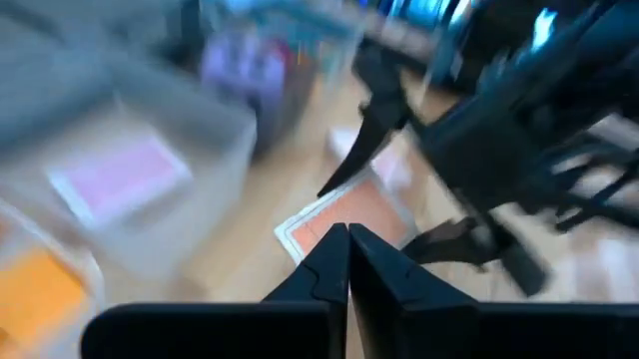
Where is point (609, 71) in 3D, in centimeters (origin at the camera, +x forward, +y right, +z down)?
(13.3, 12.0, -4.6)

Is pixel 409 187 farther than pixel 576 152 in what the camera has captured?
Yes

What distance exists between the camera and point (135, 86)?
31.9 cm

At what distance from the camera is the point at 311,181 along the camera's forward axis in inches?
13.56

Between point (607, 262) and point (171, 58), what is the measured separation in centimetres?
57.9

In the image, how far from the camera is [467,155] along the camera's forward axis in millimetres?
155

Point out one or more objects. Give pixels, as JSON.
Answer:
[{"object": "pack", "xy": [343, 221]}]

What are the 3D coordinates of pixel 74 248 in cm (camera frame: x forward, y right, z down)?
(21.4, -16.5, 4.4)

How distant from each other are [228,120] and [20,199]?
176 mm

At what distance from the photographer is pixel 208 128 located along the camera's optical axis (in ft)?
1.01

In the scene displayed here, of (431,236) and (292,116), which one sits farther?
(292,116)

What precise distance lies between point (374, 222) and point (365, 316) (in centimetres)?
15.5

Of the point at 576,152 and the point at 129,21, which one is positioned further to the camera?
the point at 129,21

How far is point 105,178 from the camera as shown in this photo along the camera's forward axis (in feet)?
0.89

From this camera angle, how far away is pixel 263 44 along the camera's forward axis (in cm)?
33.7

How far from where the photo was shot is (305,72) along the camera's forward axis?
34.6 centimetres

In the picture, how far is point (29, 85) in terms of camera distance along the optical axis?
0.877 feet

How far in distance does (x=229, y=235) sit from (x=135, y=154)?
0.12 meters
